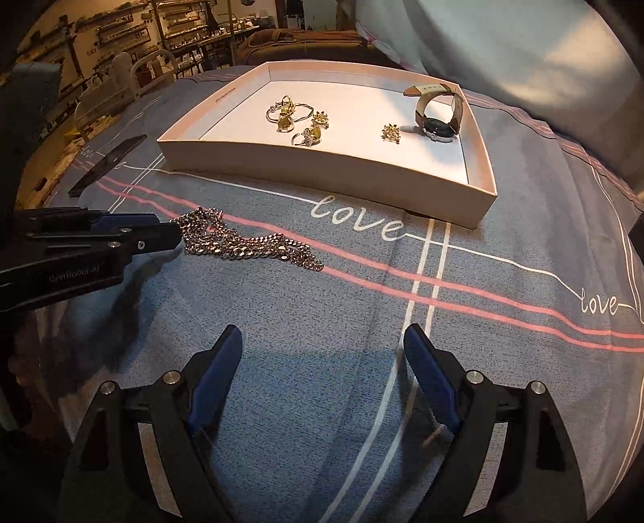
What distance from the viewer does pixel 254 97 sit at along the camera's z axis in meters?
0.293

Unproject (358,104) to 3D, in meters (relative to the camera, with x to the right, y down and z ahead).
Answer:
(0.047, -0.192, 0.260)

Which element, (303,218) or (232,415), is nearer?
(232,415)

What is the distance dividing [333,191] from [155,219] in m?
0.134

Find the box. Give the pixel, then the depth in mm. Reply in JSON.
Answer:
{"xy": [322, 169], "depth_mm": 168}

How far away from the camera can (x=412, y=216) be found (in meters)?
0.174

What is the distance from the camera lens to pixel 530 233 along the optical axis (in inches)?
6.06

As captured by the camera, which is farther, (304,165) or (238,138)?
(238,138)

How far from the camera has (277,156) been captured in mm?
168

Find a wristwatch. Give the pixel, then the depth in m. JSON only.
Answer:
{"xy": [436, 110], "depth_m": 0.259}

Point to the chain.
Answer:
(245, 244)

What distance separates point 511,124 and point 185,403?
43.7 centimetres

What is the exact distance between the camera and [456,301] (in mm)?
136

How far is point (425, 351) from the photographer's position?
91 millimetres

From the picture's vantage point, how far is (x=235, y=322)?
0.130m

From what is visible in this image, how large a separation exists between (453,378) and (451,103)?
1.191 feet

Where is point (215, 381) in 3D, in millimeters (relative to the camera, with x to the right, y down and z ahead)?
(-40, 47, 81)

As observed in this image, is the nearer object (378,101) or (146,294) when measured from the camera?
(146,294)

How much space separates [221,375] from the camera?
0.286 ft

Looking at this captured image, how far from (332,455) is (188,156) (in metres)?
0.250
